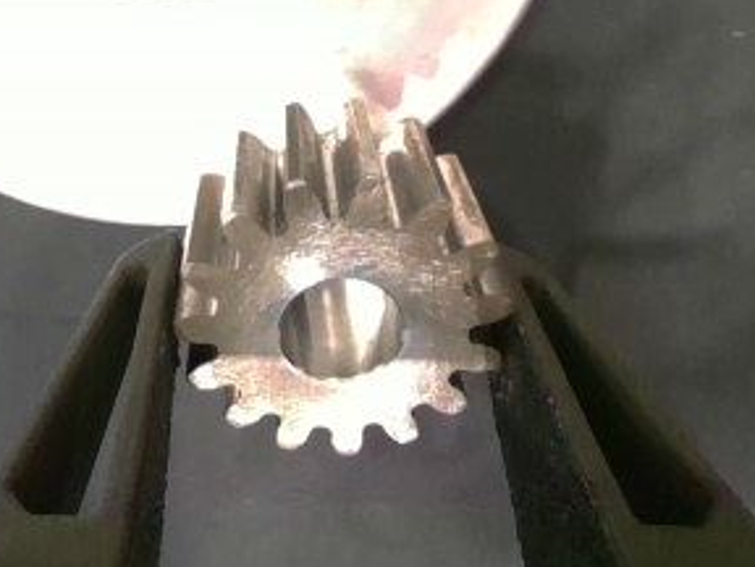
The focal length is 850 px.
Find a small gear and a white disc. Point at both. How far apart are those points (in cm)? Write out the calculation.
Small gear: pixel (329, 342), depth ≈ 11.2 cm
White disc: pixel (79, 85), depth ≈ 15.3 cm
Difference in the image plane ≈ 6.0 cm
Depth difference = 15.3 - 11.2 = 4.1 cm
Total distance = sqrt(difference in the image plane^2 + depth difference^2) = sqrt(6.0^2 + 4.1^2) = 7.3 cm
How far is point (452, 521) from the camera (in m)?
0.22
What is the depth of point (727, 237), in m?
0.18
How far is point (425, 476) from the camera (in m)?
0.21
